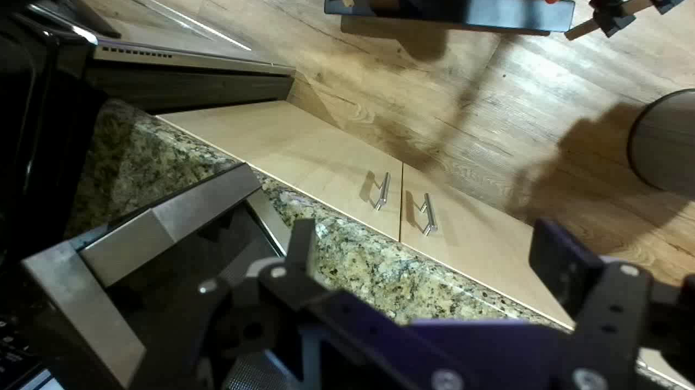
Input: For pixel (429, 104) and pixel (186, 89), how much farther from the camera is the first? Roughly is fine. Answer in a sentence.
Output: From the viewpoint, pixel (429, 104) is farther than pixel (186, 89) by approximately 58 centimeters.
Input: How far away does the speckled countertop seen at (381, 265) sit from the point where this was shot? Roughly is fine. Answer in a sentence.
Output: The range from the camera to the speckled countertop seen at (381, 265) is 48 centimeters.
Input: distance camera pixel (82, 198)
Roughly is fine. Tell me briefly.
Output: The camera sees pixel (82, 198) at a depth of 52 centimeters.
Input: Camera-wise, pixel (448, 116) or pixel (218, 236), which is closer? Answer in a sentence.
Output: Of pixel (448, 116) and pixel (218, 236), the lower depth value goes to pixel (218, 236).
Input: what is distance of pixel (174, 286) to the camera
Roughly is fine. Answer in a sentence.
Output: The distance between the camera and pixel (174, 286) comes out to 26 centimeters.
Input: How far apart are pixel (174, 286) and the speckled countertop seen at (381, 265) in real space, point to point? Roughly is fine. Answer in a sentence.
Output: A string stretched from pixel (174, 286) to the speckled countertop seen at (381, 265) would measure 26 centimeters.
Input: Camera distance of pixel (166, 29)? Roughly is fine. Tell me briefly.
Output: Pixel (166, 29) sits 75 centimeters from the camera.
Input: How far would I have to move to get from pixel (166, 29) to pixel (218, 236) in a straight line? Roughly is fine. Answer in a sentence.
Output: The real-world distance between pixel (166, 29) and pixel (218, 236) is approximately 58 centimeters.
